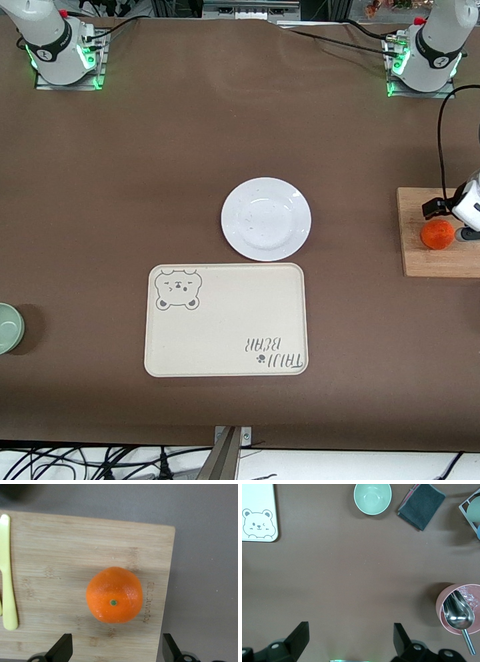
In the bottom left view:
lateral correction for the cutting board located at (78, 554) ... left by 0.060 metres
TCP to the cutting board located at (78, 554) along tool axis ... 0.065 metres
